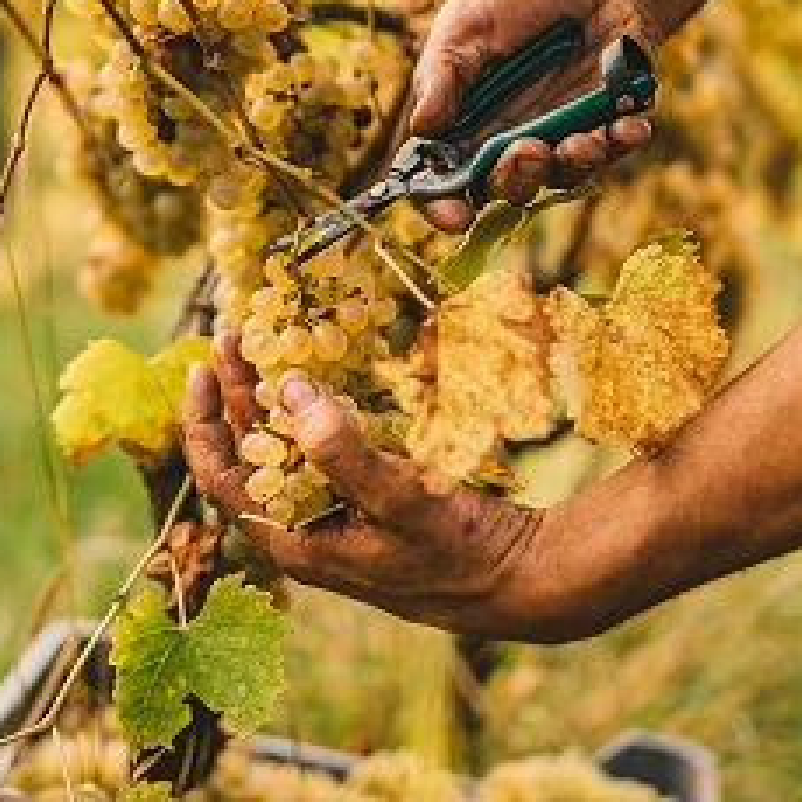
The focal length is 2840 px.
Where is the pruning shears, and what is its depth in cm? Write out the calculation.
Position in the image: (481, 110)
Endpoints: (281, 250), (639, 47)
Apparent span = sqrt((639 - 281)^2 + (250 - 47)^2) = 412 px
Physical span: about 16.9 cm
Depth = focal length * physical span / apparent span = 2840 * 16.9 / 412 = 116.5 cm
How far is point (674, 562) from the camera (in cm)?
105.1
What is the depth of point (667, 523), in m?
1.05
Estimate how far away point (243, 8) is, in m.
1.13
